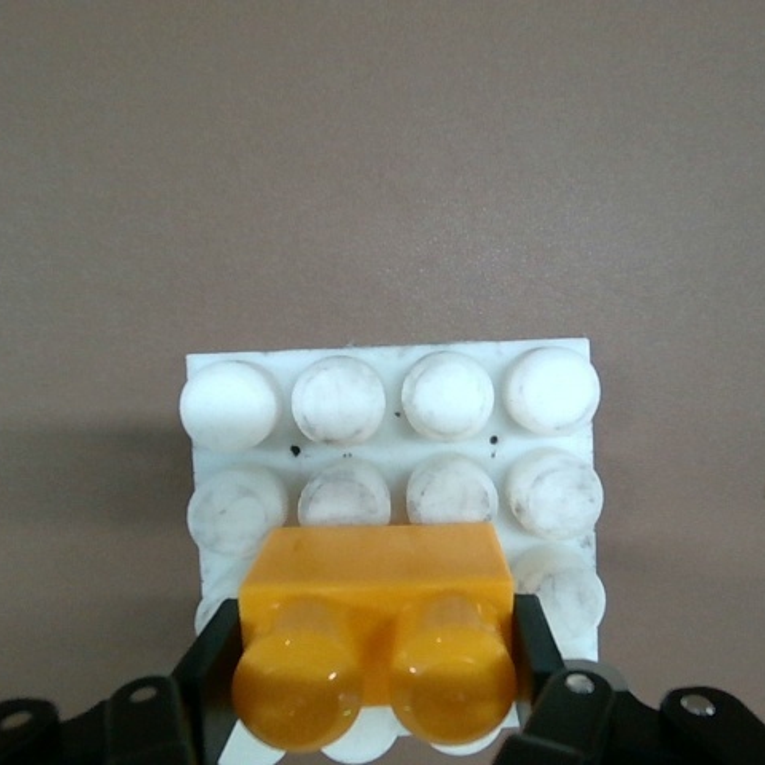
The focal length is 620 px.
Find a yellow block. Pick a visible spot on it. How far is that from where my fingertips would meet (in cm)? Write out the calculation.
Where the fingertips would meet: pixel (382, 622), depth ≈ 16.4 cm
Yellow block: pixel (360, 614), depth ≈ 13.7 cm
Forward = object depth - fingertip depth = 13.7 - 16.4 = -2.7 cm
Right of the fingertips ≈ -0.3 cm
Down from the fingertips ≈ -1.2 cm
Total distance = sqrt(forward^2 + right^2 + down^2) = sqrt((-2.7)^2 + (-0.3)^2 + (-1.2)^2) = 3.0 cm
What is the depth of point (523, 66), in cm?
19.5
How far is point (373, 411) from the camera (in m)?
0.174
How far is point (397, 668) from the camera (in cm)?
12.6
